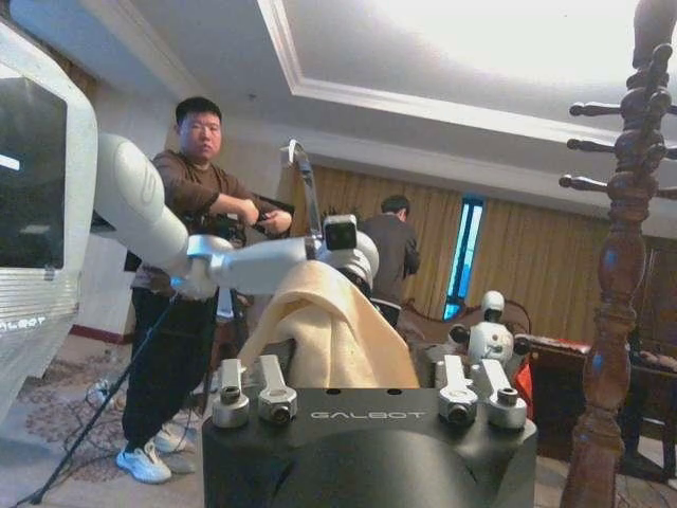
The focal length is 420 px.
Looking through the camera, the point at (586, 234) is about 15.9 ft away.
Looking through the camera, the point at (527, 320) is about 15.4 ft away.
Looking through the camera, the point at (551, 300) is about 15.9 ft away.
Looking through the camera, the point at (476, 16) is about 7.5 ft away.
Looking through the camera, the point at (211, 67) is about 11.4 ft away.
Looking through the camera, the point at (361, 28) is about 8.6 ft away.
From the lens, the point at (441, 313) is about 16.1 ft away.
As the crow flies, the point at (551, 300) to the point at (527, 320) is 1.5 ft.
